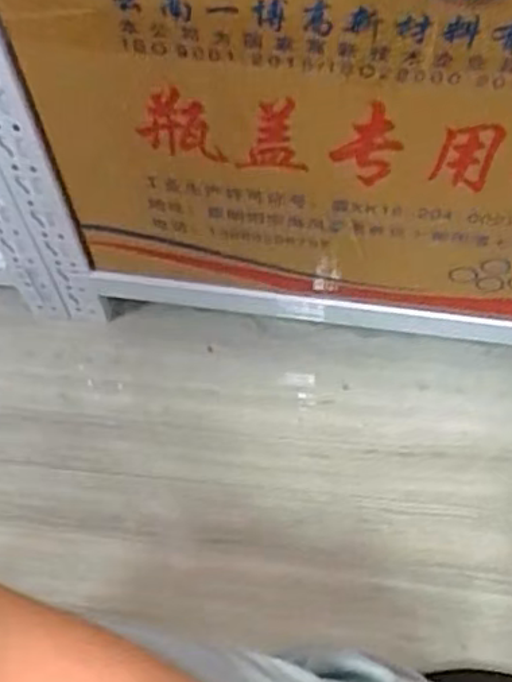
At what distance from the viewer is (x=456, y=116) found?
0.63 metres

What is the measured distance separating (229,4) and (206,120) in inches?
5.26

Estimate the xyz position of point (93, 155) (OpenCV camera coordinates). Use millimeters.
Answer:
(-154, -175, 748)

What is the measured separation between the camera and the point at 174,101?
2.181 feet

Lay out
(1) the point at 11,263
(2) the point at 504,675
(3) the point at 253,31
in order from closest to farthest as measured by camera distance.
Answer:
(3) the point at 253,31 → (2) the point at 504,675 → (1) the point at 11,263

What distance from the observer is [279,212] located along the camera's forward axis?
779 mm

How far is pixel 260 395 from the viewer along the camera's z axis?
103.6 centimetres

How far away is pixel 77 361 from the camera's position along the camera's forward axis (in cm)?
107.1

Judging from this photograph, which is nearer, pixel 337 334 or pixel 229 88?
pixel 229 88

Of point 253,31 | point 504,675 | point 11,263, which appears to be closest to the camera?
point 253,31

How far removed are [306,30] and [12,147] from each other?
0.33 meters

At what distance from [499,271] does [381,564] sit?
0.39m

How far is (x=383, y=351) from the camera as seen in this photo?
107.2 centimetres

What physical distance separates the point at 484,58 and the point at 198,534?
64.8 centimetres

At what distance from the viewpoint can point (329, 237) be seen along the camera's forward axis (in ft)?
2.66

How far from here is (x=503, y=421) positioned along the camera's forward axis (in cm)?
103.0

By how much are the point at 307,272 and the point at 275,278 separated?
46mm

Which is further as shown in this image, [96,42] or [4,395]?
[4,395]

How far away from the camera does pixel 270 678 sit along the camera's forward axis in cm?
39.9

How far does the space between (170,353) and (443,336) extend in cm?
36.3

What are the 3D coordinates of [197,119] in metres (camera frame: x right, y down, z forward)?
(-0.050, -0.189, 0.679)

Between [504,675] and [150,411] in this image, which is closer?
[504,675]

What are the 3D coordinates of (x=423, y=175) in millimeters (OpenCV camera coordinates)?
(147, -145, 697)
